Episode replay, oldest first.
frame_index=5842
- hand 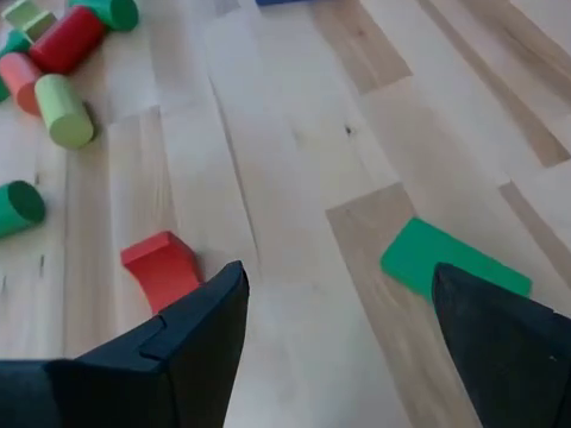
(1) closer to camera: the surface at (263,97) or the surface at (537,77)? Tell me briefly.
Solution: The surface at (537,77), by the look of it.
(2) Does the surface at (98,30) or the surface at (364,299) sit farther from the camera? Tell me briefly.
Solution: The more distant is the surface at (98,30).
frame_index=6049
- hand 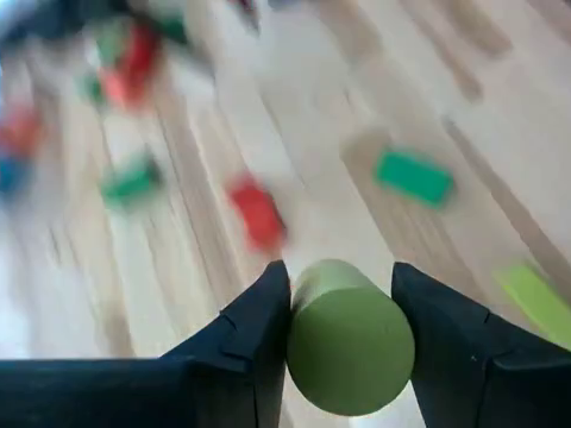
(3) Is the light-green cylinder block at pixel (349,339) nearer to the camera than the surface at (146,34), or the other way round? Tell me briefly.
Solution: Closer: the light-green cylinder block at pixel (349,339)
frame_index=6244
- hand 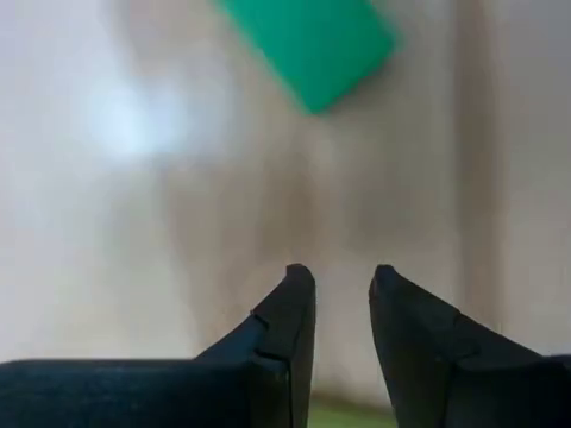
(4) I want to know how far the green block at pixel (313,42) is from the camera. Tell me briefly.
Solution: Around 9.1 cm.
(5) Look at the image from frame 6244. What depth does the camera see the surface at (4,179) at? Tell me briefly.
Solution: The camera is 11.2 cm from the surface at (4,179).
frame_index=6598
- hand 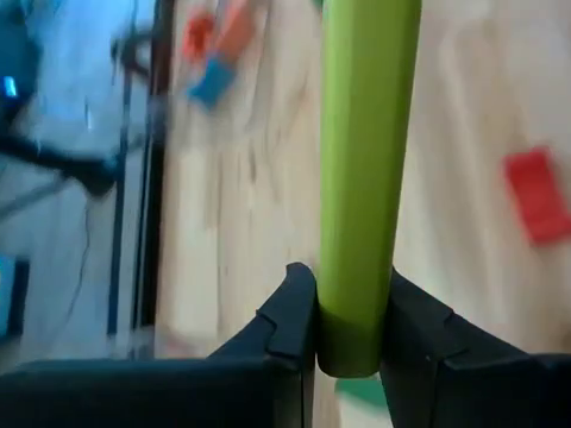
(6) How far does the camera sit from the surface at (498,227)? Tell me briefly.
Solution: Approximately 27.3 cm.
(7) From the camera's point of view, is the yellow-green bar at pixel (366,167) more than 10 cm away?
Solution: Nope.
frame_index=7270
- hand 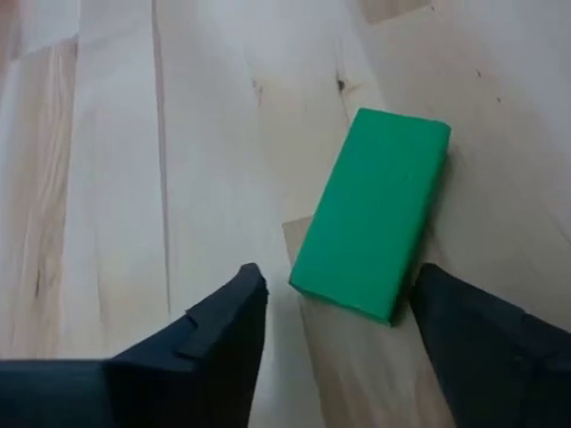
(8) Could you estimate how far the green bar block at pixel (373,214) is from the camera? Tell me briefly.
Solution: The green bar block at pixel (373,214) sits about 10.2 cm away.
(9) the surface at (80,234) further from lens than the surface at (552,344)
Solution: Yep.
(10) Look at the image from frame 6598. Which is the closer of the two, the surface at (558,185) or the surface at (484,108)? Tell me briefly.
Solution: The surface at (558,185), by the look of it.
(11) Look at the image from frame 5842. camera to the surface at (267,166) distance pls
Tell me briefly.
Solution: Approximately 24.5 cm.
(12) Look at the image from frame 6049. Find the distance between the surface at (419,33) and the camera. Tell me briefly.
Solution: The camera is 36.0 cm from the surface at (419,33).
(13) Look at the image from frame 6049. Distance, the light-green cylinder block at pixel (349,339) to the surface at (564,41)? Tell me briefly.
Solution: Just about 35.5 cm.
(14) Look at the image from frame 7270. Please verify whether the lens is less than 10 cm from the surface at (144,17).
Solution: Nope.
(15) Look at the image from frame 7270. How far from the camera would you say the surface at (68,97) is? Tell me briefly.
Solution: It's 17.8 cm away.
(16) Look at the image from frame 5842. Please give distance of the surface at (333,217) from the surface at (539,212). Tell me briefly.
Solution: Around 10.4 cm.
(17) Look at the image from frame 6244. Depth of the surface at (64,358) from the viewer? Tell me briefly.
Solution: Estimated at 12.8 cm.
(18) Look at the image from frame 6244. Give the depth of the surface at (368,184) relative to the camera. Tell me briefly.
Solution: Looks like 11.5 cm.
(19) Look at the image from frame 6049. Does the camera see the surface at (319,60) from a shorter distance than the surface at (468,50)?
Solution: Nope.
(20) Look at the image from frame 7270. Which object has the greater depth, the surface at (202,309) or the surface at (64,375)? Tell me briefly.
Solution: The surface at (202,309), it's more distant.
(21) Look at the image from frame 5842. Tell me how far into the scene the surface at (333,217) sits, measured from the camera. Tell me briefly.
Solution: Somewhere near 21.5 cm.
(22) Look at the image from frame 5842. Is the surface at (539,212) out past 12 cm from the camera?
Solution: Yep.
